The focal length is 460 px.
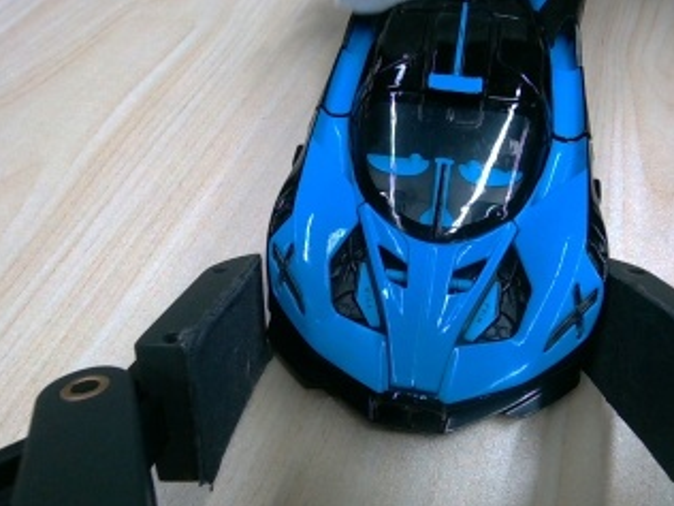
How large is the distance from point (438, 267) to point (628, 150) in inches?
3.50

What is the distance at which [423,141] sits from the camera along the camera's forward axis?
8.6 centimetres

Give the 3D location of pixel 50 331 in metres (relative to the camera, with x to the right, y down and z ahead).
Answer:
(-0.067, 0.018, 0.114)

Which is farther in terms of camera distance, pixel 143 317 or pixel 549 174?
pixel 143 317

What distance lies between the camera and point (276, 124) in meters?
0.142

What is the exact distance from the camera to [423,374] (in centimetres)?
7.6

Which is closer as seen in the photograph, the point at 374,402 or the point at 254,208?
the point at 374,402

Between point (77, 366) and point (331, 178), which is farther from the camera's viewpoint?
point (77, 366)

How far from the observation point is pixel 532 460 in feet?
0.296

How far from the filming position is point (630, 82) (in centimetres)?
14.0

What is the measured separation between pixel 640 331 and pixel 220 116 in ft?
0.412

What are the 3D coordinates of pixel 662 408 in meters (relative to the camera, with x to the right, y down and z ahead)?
(0.049, 0.024, 0.065)

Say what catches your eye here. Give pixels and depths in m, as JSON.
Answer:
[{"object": "glossy blue toy car", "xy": [438, 227], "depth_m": 0.080}]

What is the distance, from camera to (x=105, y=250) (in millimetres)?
124

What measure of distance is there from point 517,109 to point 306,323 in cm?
5.7

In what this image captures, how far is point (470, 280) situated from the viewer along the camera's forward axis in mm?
77

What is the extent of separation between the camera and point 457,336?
7.4 centimetres
